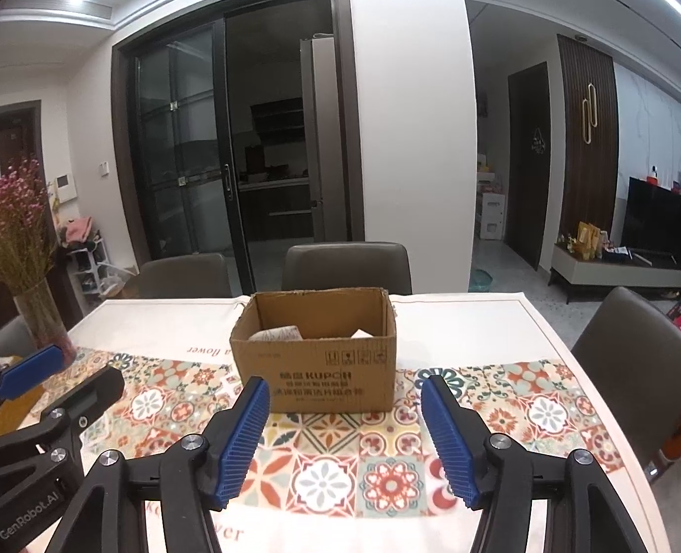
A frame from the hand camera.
> Say whether the spot at (404, 127) is located less than 3 feet from the camera that shot this. Reply YES or NO.
NO
> How far is the spot at (333, 46) to the spot at (381, 181)? Roughly is fine.
Roughly 3 feet
> is the spot at (362, 81) behind the spot at (546, 185) depth-wise
Reply YES or NO.
NO
